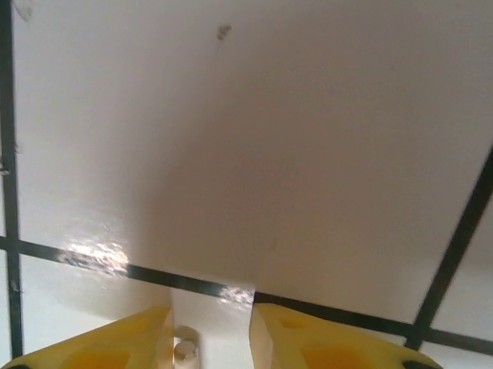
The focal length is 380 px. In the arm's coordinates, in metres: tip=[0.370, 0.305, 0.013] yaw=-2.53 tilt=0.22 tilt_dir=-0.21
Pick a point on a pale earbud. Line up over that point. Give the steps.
Pale earbud: pixel (186, 366)
Spot straight below the gripper: (213, 324)
Offset right in the picture ~ -0.006 m
Offset up in the picture ~ -0.010 m
Picture right, in the arm's axes = (cos(yaw), sin(yaw)) = (cos(-2.53), sin(-2.53)) = (-0.819, -0.574)
Picture up, in the arm's axes = (-sin(yaw), cos(yaw)) = (0.574, -0.819)
Move = offset right * picture right + offset up * picture up = -0.006 * (-0.819, -0.574) + (-0.010) * (0.574, -0.819) = (-0.001, 0.012) m
New position = tip + move = (0.370, 0.305) + (-0.001, 0.012) = (0.369, 0.317) m
Distance to move = sqrt((-0.001)**2 + 0.012**2) = 0.012 m
Lined up before the move (within 0.02 m)? 0.012 < 0.02, so yes
